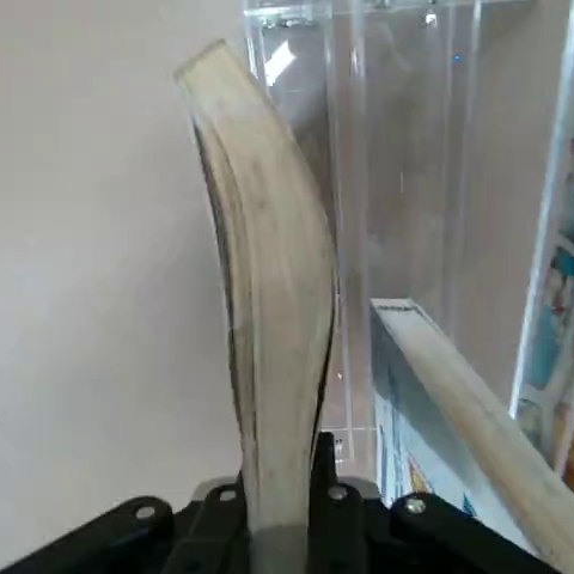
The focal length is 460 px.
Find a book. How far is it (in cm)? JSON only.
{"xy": [270, 226], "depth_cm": 11.9}
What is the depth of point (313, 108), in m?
0.275
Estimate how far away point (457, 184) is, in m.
0.294
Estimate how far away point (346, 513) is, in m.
0.101
